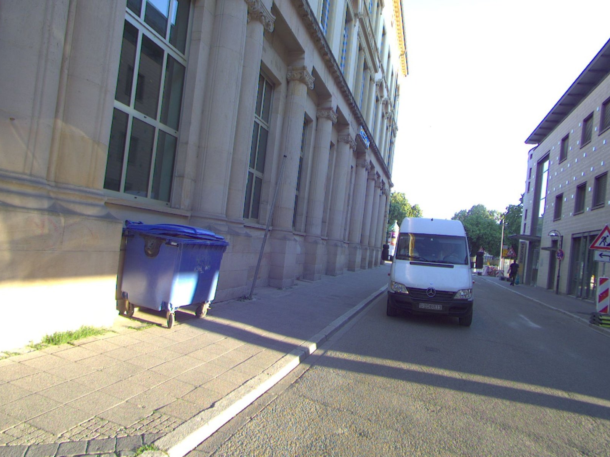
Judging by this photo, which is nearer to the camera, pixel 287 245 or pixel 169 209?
pixel 169 209

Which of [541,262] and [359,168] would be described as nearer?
[359,168]

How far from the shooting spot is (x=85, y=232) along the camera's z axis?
4.31 m

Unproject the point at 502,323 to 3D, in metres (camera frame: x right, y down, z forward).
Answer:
(4.97, 2.31, 9.29)

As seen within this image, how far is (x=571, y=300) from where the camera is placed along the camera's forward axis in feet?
60.4

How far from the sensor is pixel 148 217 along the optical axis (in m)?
6.00

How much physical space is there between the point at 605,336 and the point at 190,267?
10710 millimetres

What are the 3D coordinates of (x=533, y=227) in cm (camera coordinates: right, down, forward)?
(1810, -10, 2928)

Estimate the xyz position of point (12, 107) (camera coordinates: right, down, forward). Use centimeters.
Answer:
(-273, -108, 362)

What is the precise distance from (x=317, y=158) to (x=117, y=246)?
949cm

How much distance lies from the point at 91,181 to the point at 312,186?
9.46 meters

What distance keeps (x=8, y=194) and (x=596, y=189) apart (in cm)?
2267

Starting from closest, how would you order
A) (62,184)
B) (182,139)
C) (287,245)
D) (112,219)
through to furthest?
(62,184) → (112,219) → (182,139) → (287,245)

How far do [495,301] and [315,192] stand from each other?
836cm

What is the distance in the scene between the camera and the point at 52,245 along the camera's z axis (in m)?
3.96

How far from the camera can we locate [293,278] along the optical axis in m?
11.0

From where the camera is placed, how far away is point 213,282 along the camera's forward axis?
588cm

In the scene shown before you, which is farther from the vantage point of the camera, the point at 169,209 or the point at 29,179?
the point at 169,209

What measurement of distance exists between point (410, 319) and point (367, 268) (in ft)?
50.5

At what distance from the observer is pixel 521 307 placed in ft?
45.5

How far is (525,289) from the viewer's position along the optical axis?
2407 centimetres

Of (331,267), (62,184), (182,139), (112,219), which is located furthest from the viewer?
(331,267)

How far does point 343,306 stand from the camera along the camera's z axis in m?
9.23
